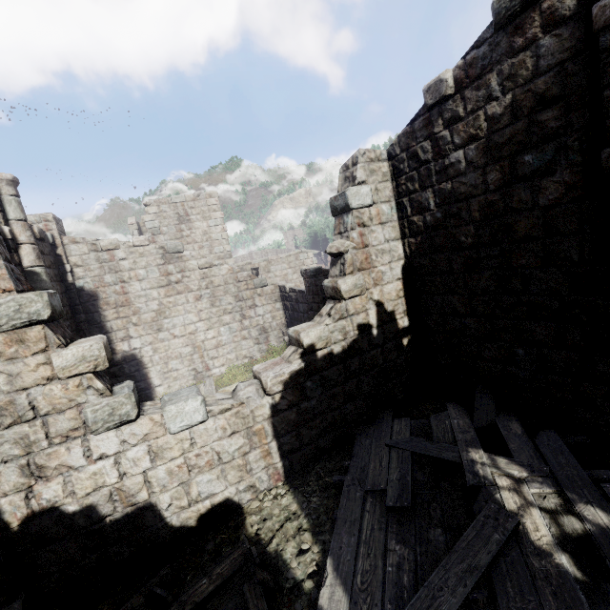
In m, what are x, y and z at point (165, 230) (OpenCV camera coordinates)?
(-8.32, -4.46, 18.17)

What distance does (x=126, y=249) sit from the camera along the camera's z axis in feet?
42.6

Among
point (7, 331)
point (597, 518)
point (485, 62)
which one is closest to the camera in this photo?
point (597, 518)

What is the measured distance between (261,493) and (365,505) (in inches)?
88.8

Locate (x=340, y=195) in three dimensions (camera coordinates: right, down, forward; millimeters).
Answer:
(831, -2538, 7094)

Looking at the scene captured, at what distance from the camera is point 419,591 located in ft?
11.3

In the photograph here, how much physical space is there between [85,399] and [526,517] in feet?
21.4

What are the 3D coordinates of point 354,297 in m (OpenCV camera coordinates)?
(1.13, -0.16, 7.00)

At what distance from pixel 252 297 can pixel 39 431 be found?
11.2 meters

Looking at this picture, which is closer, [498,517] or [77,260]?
[498,517]

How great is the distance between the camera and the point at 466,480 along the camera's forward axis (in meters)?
4.70

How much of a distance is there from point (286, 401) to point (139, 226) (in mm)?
21463

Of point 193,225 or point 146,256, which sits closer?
point 146,256

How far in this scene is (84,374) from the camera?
4766mm

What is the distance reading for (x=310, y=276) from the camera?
11727 mm

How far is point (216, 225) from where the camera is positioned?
19.0 meters

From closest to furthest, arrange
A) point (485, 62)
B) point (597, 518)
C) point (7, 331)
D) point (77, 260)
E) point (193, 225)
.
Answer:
point (597, 518)
point (7, 331)
point (485, 62)
point (77, 260)
point (193, 225)

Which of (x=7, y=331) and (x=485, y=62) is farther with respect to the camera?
(x=485, y=62)

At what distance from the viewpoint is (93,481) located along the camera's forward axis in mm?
4840

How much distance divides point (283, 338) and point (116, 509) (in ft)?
37.7

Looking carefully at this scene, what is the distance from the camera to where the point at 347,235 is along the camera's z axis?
7012 mm

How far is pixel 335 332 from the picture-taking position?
6797mm

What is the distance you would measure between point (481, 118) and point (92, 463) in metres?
8.67
